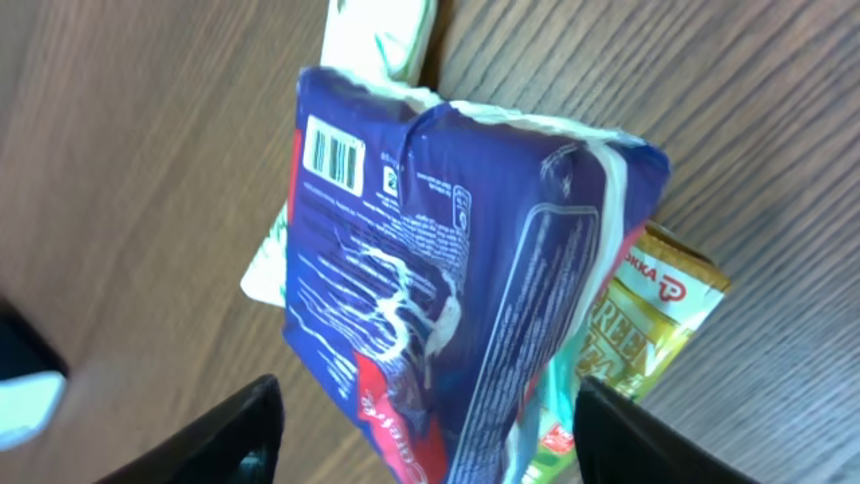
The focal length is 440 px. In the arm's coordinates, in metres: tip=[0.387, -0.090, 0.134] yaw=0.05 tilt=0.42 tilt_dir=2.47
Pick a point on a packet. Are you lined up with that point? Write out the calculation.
Packet: pixel (473, 206)
Where the gripper would land: (453, 357)
Gap right in the picture ≈ 0.005 m
Gap up in the picture ≈ 0.041 m
Picture right, in the arm's axes = (cos(yaw), sin(yaw)) = (cos(0.05), sin(0.05)) = (0.999, 0.050)
Picture up, in the arm's axes = (-sin(yaw), cos(yaw)) = (-0.050, 0.999)
Move = gap right * picture right + gap up * picture up = 0.005 * (0.999, 0.050) + 0.041 * (-0.050, 0.999) = (0.003, 0.041) m
Goal = tip + move = (0.387, -0.090) + (0.003, 0.041) = (0.390, -0.049) m
Distance to move = sqrt(0.003^2 + 0.041^2) = 0.041 m
Lined up (within 0.02 m)? 0.041 >= 0.02, so no
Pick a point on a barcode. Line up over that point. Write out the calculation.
Barcode: pixel (332, 160)
Where the gripper would land: (453, 357)
Gap right in the picture ≈ -0.049 m
Gap up in the picture ≈ 0.053 m
Picture right, in the arm's axes = (cos(yaw), sin(yaw)) = (cos(0.05), sin(0.05)) = (0.999, 0.050)
Picture up, in the arm's axes = (-sin(yaw), cos(yaw)) = (-0.050, 0.999)
Move = gap right * picture right + gap up * picture up = -0.049 * (0.999, 0.050) + 0.053 * (-0.050, 0.999) = (-0.052, 0.050) m
Goal = tip + move = (0.387, -0.090) + (-0.052, 0.050) = (0.335, -0.040) m
Distance to move = sqrt((-0.052)^2 + 0.050^2) = 0.072 m
Lined up before moving (within 0.02 m)? 0.072 >= 0.02, so no
